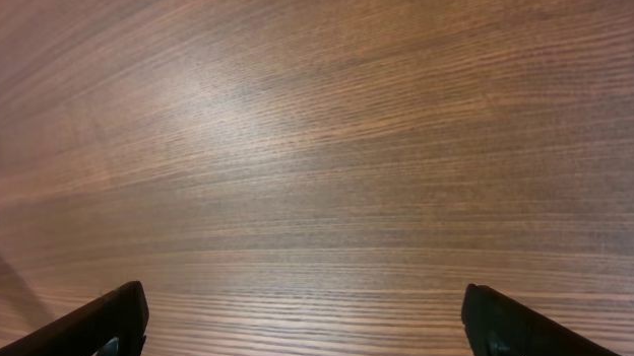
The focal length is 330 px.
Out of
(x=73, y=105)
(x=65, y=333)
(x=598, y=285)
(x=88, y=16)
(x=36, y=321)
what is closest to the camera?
(x=65, y=333)

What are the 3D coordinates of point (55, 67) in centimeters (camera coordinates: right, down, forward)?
(-28.5, -12.1, 35.2)

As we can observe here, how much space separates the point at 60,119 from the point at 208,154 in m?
0.210

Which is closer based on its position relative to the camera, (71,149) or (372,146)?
(372,146)

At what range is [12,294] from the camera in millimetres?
472

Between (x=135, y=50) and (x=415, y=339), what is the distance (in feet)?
1.148

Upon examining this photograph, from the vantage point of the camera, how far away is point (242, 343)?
0.317 metres

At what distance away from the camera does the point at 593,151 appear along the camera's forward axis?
0.191 m

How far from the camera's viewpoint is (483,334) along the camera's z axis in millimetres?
86

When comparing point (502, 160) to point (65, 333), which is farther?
point (502, 160)

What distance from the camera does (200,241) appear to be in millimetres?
316

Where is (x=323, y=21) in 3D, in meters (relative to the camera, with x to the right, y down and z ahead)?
(0.005, -0.112, 0.236)

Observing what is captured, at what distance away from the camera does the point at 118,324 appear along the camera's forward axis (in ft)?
0.259

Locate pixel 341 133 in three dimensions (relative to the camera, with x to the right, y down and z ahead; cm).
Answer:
(1.8, -3.3, 24.5)

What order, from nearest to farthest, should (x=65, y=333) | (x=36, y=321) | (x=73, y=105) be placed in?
(x=65, y=333), (x=73, y=105), (x=36, y=321)

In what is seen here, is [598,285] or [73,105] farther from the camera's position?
[73,105]

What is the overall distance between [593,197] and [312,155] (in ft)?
0.591

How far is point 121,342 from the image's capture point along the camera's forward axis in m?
0.081

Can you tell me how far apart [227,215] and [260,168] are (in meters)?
0.058

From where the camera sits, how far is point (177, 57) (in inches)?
11.36

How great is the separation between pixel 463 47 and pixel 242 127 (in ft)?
0.570

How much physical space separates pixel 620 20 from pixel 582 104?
4.5 cm

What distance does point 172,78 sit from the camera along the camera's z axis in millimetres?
294
